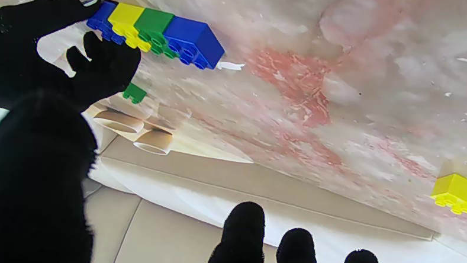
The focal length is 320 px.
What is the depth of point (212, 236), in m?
0.618
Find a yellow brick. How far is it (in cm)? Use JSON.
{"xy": [125, 14], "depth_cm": 25.8}
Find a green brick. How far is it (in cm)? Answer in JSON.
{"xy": [152, 23], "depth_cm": 24.7}
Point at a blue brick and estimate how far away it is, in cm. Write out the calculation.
Location: (189, 35)
Edge pixels: (168, 26), (218, 59)
Span in the image = sqrt((218 - 168)**2 + (59 - 26)**2) = 60 px
True span ~ 4.3 cm
Depth = focal length * true span / span in the image = 320 * 4.3 / 60 = 22.9 cm
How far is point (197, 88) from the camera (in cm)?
36.2
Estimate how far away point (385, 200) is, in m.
0.445
